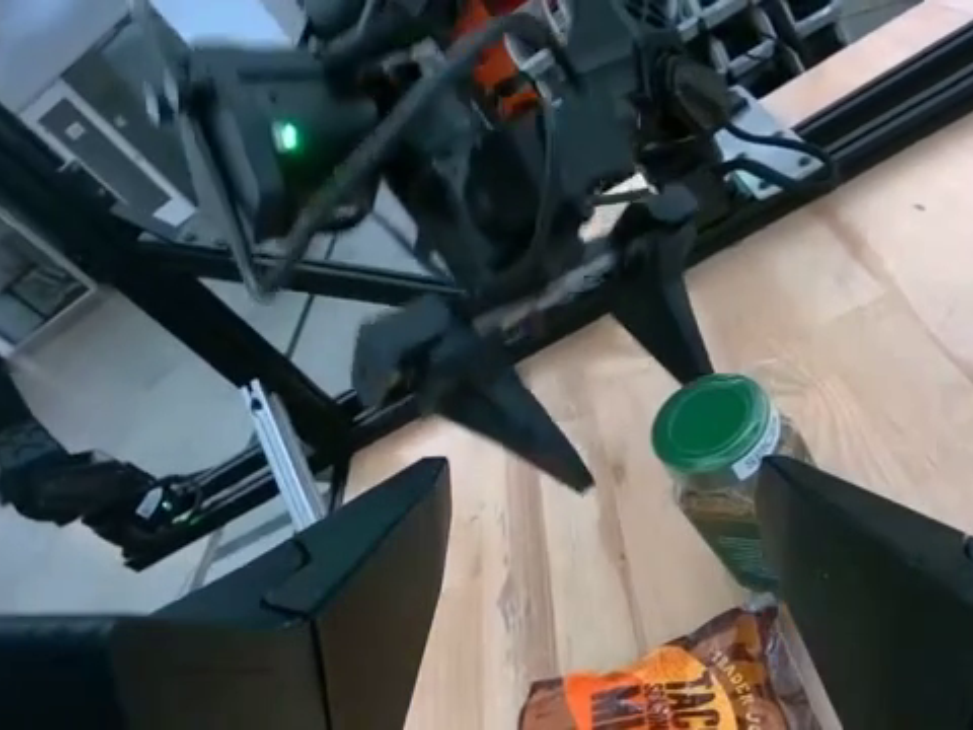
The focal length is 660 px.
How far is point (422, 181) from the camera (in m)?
0.277
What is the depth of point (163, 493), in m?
0.653
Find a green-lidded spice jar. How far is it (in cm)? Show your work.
Position in the image: (722, 426)
Opposite edges: (690, 517), (798, 432)
Span in the image = sqrt((798 - 690)**2 + (517 - 432)**2) = 137 px
Real span ~ 5.1 cm
Distance from the camera = focal length * real span / span in the image = 660 * 5.1 / 137 = 24.6 cm
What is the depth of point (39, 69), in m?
4.199
